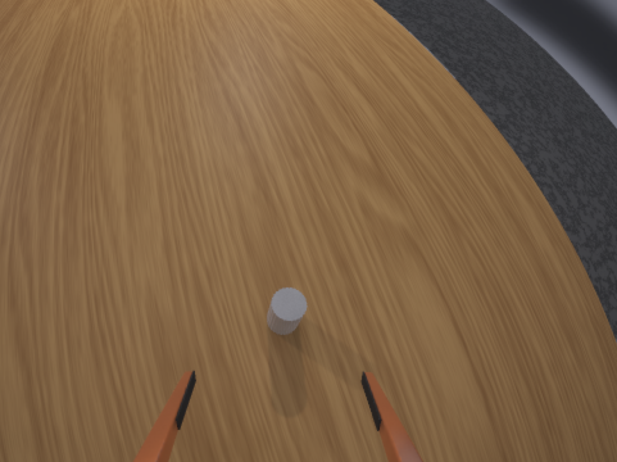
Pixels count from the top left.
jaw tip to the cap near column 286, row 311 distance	5 cm
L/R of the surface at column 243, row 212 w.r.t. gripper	left
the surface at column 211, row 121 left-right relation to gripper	left
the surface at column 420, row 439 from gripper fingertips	12 cm
